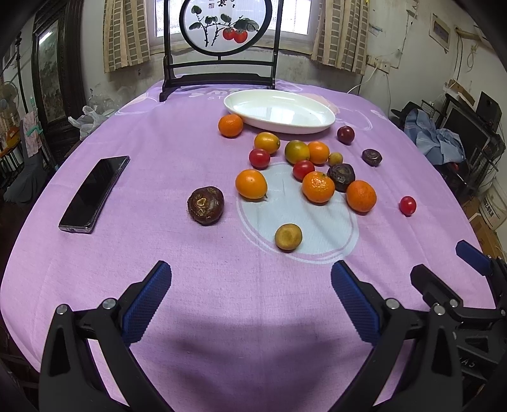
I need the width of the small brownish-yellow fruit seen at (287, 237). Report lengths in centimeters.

2.8 cm.

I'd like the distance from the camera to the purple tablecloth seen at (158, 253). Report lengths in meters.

0.184 m.

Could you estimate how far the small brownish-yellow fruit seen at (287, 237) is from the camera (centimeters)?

18.4 cm.

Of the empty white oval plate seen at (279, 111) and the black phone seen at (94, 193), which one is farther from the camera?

The empty white oval plate.

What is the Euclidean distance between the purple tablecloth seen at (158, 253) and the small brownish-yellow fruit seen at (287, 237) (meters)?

0.134 m.

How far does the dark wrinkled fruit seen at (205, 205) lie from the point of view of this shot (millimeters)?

205 mm.

